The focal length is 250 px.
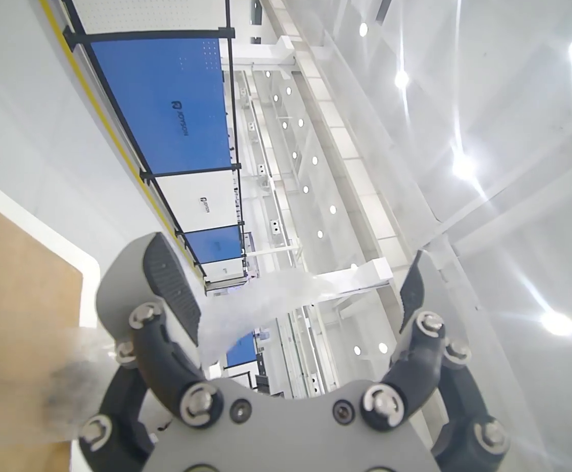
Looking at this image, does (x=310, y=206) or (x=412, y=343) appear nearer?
(x=412, y=343)

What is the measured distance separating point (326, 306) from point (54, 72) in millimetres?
7426

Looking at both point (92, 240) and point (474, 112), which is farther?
point (474, 112)

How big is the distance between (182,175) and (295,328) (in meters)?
6.157

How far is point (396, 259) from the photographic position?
210.79 inches

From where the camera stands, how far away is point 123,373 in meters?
0.078

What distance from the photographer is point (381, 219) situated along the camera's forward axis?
5.674m

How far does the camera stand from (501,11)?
3038 mm

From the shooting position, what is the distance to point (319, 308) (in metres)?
7.561

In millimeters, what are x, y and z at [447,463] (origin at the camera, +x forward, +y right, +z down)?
(58, 42, 60)

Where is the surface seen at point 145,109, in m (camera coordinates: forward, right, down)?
(2.165, -1.258, -1.127)

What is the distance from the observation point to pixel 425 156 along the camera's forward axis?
469.0cm

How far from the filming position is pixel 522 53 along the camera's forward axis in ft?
9.824

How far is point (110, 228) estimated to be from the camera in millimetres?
1955

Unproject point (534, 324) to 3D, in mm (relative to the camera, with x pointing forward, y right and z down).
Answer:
(3498, 3938, 1419)

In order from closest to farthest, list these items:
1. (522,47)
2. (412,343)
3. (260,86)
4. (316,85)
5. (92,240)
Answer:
(412,343) < (92,240) < (522,47) < (316,85) < (260,86)

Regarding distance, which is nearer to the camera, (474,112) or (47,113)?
(47,113)

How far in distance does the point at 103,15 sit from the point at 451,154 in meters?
4.974

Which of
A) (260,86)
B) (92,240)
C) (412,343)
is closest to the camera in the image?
(412,343)

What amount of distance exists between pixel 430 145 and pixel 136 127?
4788 millimetres

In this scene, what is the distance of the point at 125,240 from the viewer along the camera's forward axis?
7.232ft

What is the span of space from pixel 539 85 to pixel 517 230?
6.973 ft

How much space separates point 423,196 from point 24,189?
5.544 meters
